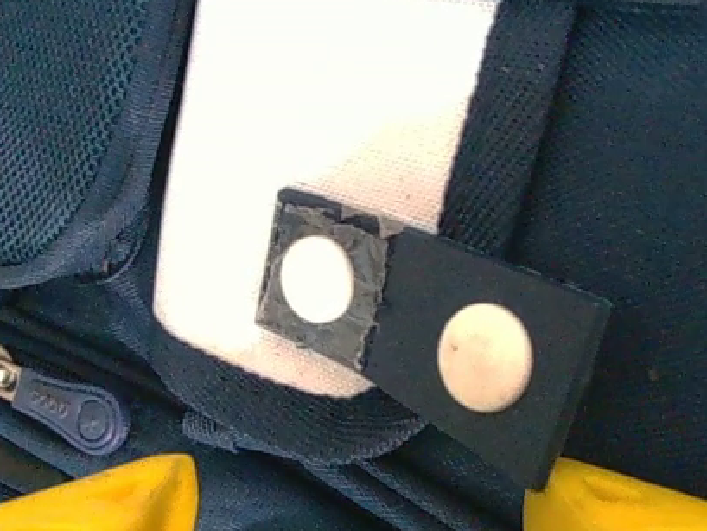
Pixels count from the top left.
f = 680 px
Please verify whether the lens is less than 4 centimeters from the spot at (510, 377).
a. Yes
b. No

b

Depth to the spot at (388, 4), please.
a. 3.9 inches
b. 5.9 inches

a

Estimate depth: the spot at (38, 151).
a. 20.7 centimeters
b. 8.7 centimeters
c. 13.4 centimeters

c

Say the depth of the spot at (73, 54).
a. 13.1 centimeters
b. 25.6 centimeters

a

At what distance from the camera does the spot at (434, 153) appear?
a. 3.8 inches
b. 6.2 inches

a

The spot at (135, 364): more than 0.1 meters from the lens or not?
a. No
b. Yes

b

